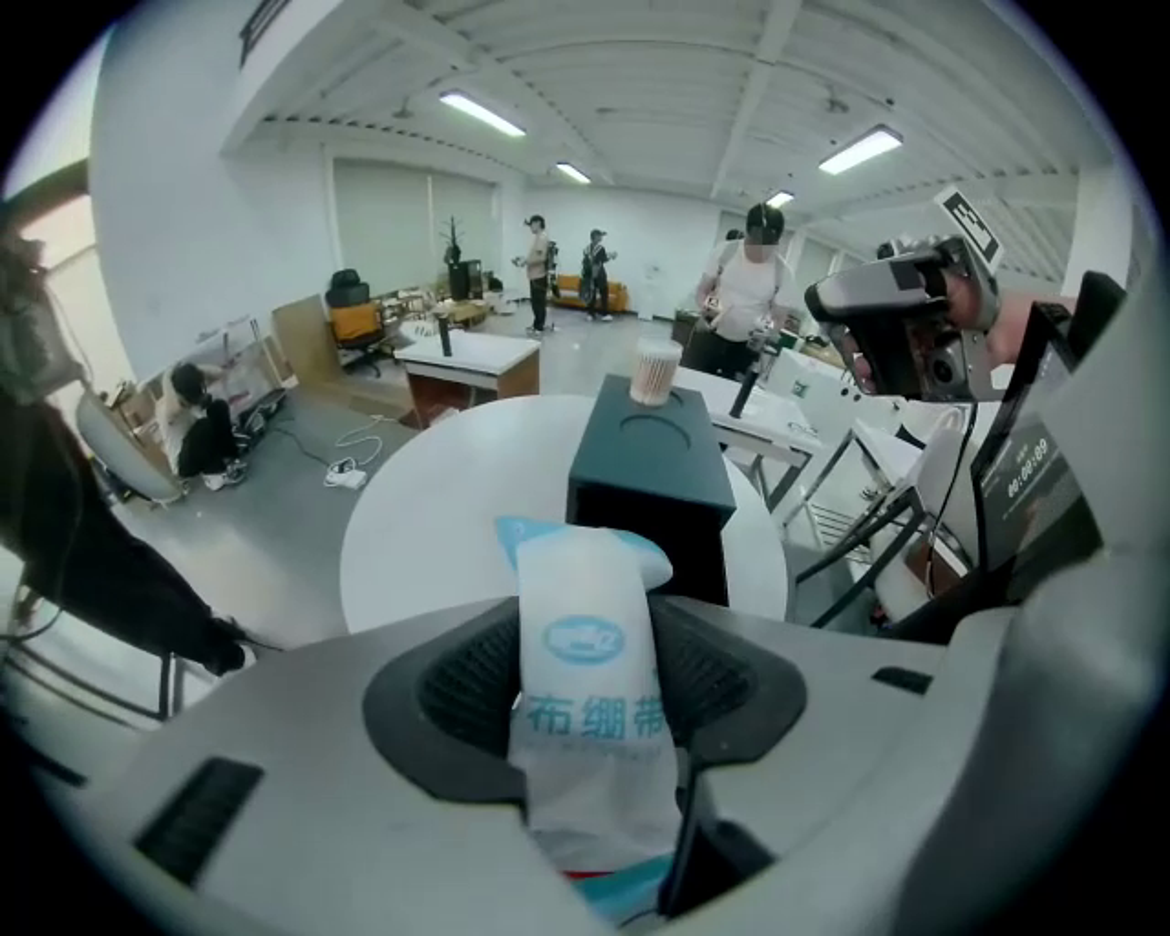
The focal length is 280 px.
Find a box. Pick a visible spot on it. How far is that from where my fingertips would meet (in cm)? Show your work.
Where the fingertips would meet: pixel (603, 591), depth ≈ 11.0 cm
Box: pixel (648, 472), depth ≈ 25.8 cm
Forward = object depth − fingertip depth = 25.8 − 11.0 = 14.8 cm
Right of the fingertips ≈ 5.2 cm
Down from the fingertips ≈ -4.5 cm
Straight-line distance = √(forward² + right² + down²) = √(14.8² + 5.2² + (-4.5)²) = 16.3 cm
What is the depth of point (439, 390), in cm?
143.8
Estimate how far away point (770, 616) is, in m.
0.218
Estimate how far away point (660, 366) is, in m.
0.327
